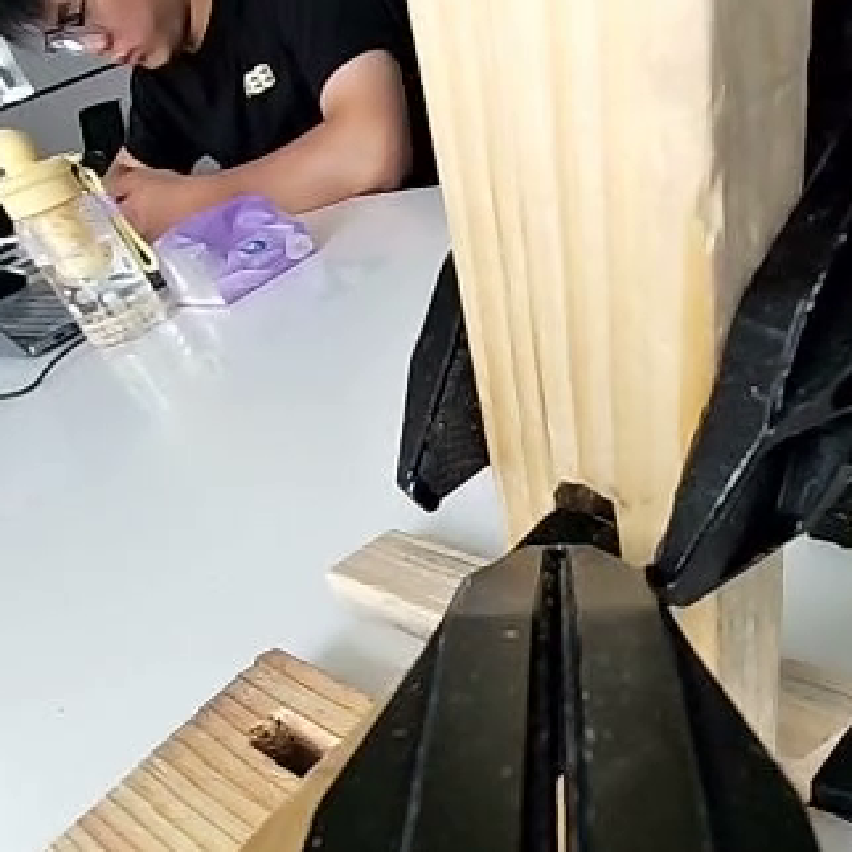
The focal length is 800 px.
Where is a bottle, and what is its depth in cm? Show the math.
Pixel: (64, 226)
Opposite edges: (33, 258), (110, 202)
Span in the image = √((110 − 33)² + (258 − 202)²) = 95 px
Actual span ≈ 8.3 cm
Distance from the camera = focal length × actual span / span in the image = 800 × 8.3 / 95 = 69.9 cm
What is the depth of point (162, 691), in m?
0.324
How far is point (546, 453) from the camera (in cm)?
12.9
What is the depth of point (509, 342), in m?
0.125
